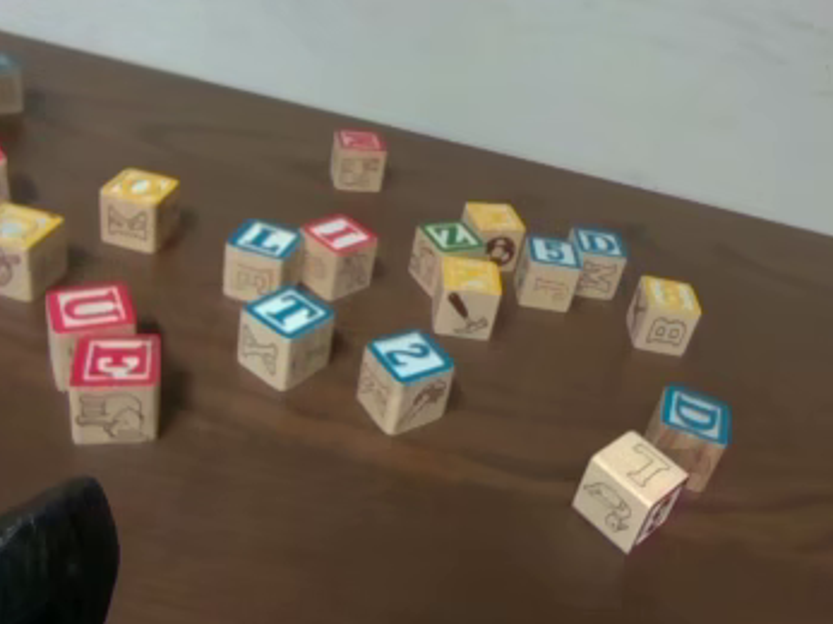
- If the cube at (406, 366) stays put, which way does the block at (632, 483) go to reach it, right or left?
= left
- From what you can see, is the cube at (406, 366) narrow enough to fit between fingers opened to 9.4 cm?
= yes
- Determine whether the block at (632, 483) is down or up from the cube at (406, 366) in the image.
= down
